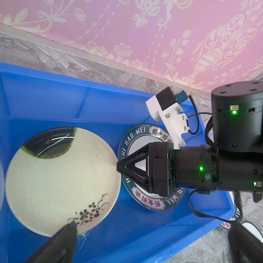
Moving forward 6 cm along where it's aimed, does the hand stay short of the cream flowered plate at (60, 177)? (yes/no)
yes
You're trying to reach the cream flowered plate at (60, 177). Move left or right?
left
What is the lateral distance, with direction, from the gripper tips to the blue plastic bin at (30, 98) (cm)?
left: 16.4
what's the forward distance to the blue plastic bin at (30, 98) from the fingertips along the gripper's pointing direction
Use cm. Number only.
15.8
